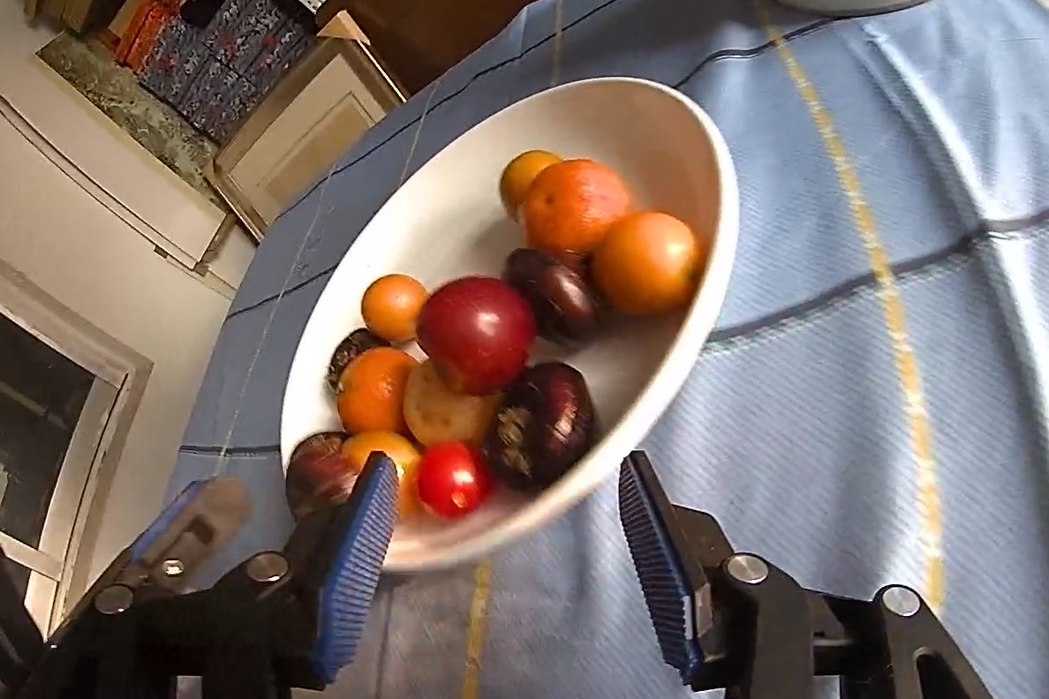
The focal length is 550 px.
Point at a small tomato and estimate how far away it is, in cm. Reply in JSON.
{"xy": [451, 477], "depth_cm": 18.4}
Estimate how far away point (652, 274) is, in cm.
17.0
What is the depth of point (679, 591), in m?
0.075
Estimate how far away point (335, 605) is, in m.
0.073
